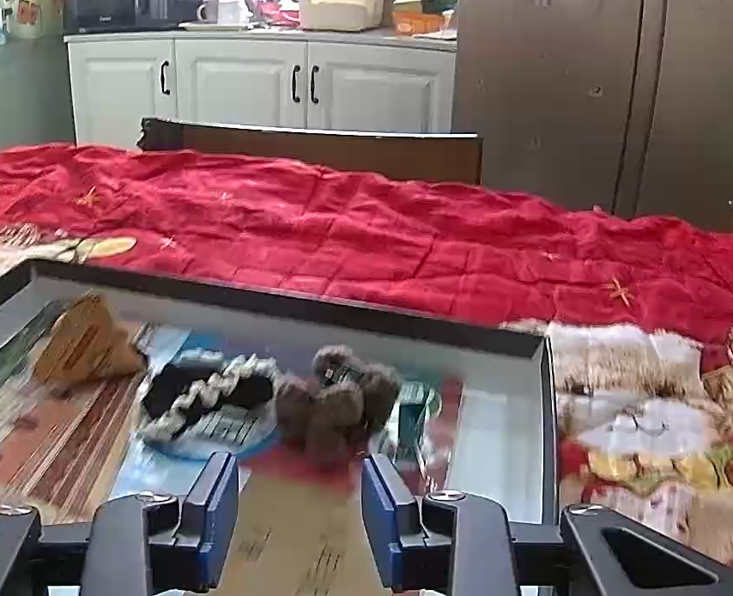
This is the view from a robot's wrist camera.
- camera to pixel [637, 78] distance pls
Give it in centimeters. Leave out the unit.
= 124.2
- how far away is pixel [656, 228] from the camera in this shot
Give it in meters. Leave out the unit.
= 0.563
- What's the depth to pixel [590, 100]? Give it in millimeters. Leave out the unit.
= 1294
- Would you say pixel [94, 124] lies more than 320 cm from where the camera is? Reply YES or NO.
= NO
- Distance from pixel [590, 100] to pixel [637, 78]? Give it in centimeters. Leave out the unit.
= 12.0
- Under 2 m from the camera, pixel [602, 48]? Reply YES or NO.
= YES
